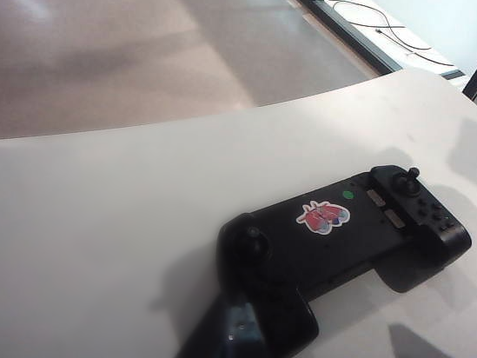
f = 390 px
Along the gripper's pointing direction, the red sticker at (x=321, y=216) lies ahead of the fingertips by 21.5 cm.
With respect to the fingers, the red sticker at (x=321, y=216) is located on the right.
